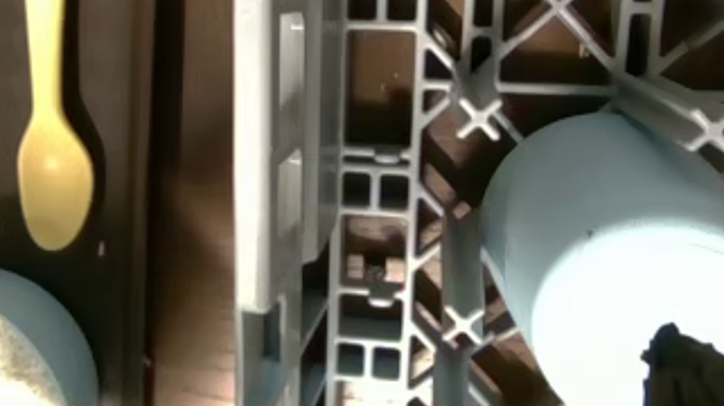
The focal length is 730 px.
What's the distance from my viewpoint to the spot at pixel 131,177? That's 28.8 cm.
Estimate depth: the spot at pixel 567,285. It's 17.3 cm away.
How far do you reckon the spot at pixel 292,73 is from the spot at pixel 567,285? ~8.8 cm
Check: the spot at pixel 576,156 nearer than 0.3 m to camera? Yes
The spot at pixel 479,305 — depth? It's roughly 19.8 cm from the lens.
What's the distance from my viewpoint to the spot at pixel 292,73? 19.7 cm or so.
